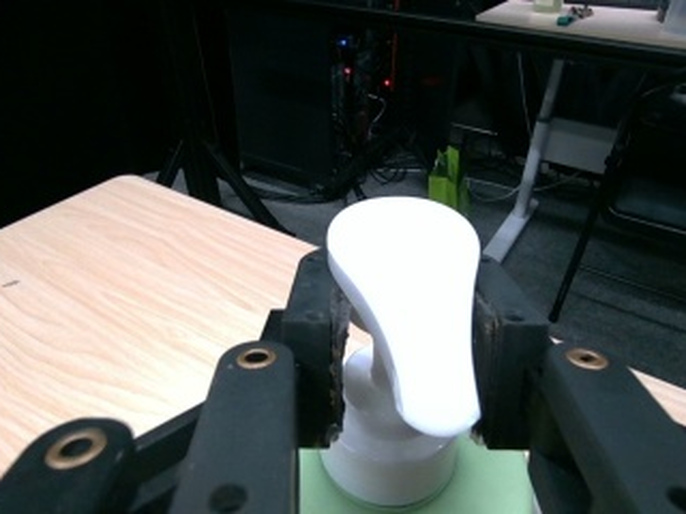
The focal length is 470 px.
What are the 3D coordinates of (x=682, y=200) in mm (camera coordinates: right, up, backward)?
(729, 122, -973)

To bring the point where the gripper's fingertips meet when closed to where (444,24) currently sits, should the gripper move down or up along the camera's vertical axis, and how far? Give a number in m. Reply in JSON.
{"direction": "up", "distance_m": 0.467}

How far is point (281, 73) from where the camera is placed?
157.2 centimetres

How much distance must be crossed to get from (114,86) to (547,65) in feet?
4.856

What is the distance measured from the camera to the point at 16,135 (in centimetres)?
124.9

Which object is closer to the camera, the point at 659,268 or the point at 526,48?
the point at 526,48

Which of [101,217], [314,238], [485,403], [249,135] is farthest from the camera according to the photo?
[249,135]

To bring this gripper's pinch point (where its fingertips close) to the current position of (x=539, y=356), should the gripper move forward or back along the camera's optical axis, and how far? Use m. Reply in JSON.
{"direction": "back", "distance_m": 0.036}

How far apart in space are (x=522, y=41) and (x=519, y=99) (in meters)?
1.074

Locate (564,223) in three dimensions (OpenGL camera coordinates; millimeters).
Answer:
(815, 122, -1683)

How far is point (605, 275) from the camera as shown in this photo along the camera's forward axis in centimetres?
142.7

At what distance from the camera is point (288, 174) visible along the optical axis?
71.66 inches

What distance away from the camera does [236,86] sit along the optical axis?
1.657 meters

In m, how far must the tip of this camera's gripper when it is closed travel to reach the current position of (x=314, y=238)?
1.516

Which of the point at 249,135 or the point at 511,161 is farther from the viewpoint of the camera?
the point at 511,161

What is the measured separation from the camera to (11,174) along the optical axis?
1.270 metres

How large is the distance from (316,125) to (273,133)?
0.181 meters

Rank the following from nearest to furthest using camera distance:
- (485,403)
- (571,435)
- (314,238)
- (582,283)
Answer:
(571,435) < (485,403) < (582,283) < (314,238)

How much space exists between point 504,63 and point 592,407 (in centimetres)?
198.9

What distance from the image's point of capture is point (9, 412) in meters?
0.362

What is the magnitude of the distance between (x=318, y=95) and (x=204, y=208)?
110.1 centimetres

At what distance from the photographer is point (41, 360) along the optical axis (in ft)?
1.318

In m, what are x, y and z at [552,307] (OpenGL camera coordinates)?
(0.609, -0.146, -1.337)

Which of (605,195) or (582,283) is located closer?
(605,195)

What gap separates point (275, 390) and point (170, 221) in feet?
1.807

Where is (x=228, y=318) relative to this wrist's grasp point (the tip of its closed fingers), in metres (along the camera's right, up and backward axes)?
(-0.119, -0.051, -0.328)

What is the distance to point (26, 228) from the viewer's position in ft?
1.849
